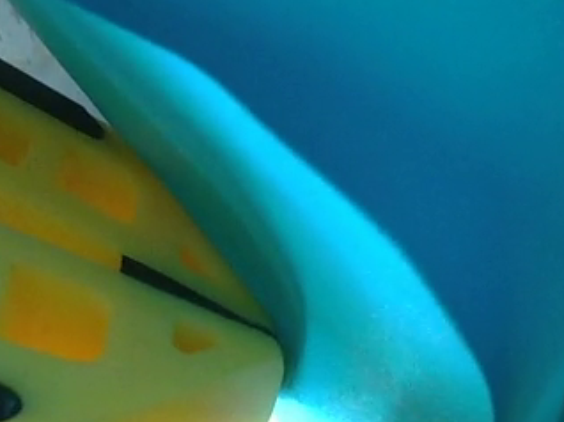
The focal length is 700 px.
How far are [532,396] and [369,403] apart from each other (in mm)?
21

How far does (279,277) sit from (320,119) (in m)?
0.021

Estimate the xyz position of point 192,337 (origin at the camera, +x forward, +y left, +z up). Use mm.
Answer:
(72, 9, -13)

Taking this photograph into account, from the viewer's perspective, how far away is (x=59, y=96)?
3.71 inches

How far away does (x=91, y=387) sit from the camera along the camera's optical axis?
5.8cm

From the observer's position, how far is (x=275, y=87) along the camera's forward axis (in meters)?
0.073

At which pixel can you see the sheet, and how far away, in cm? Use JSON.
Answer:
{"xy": [477, 132], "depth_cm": 5.6}

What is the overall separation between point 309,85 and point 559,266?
0.096 feet

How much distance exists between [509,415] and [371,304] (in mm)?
18

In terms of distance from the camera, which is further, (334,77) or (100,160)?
(100,160)

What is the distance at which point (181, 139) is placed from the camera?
8.7cm

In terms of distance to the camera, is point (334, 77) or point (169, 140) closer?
point (334, 77)

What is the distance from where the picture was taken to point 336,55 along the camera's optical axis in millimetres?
65

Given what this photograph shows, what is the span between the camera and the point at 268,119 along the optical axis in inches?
2.94

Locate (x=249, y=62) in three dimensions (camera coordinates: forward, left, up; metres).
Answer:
(0.075, 0.003, 0.015)

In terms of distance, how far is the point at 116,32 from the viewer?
0.299 ft

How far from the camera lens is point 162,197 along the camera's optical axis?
91 mm
